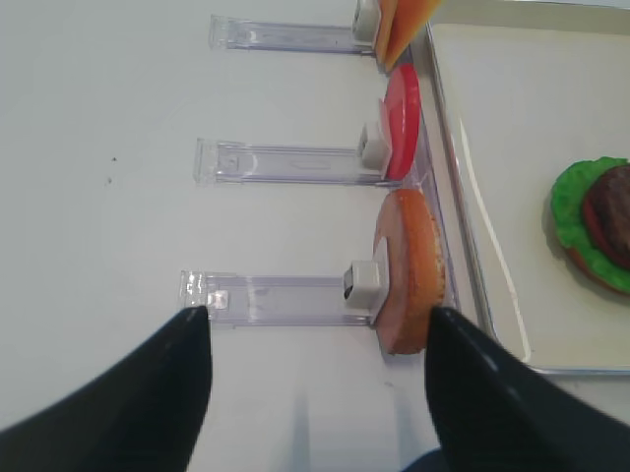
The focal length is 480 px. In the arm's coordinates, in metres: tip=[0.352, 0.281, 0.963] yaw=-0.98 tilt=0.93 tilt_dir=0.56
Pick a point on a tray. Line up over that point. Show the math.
Tray: at (528, 88)
Going straight down, the gripper lands at: (300, 433)
Offset right in the picture ≈ 0.208 m
Offset up in the picture ≈ 0.295 m
Picture right, in the arm's axes = (cos(yaw), sin(yaw)) = (cos(-0.98), sin(-0.98)) = (0.557, -0.830)
Picture up, in the arm's axes = (-sin(yaw), cos(yaw)) = (0.830, 0.557)
Move = offset right × picture right + offset up × picture up = 0.208 × (0.557, -0.830) + 0.295 × (0.830, 0.557) = (0.361, -0.008) m
Target = tip + move = (0.352, 0.281) + (0.361, -0.008) = (0.713, 0.273) m
Length of the move = √(0.361² + (-0.008)²) = 0.361 m
Lined up before the move (within 0.02 m)? 0.361 ≥ 0.02, so no
